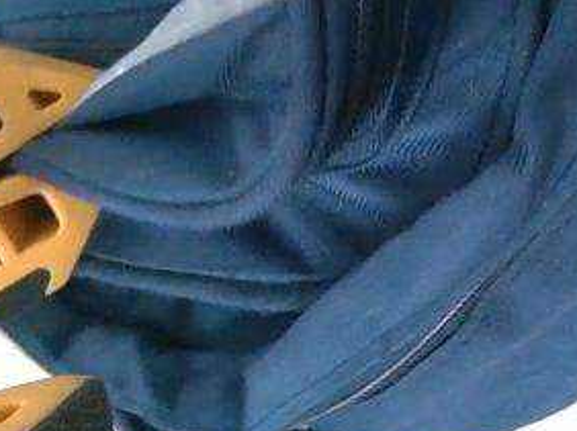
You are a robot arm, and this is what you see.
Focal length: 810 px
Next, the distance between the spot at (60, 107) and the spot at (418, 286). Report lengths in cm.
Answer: roughly 8.3 cm
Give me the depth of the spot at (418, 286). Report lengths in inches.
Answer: roughly 5.6 in
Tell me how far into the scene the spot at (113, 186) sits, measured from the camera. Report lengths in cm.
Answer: roughly 15.7 cm
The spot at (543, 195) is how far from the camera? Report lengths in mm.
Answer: roughly 125 mm
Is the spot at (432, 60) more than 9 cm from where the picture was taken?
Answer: yes
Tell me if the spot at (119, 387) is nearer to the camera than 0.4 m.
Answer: yes
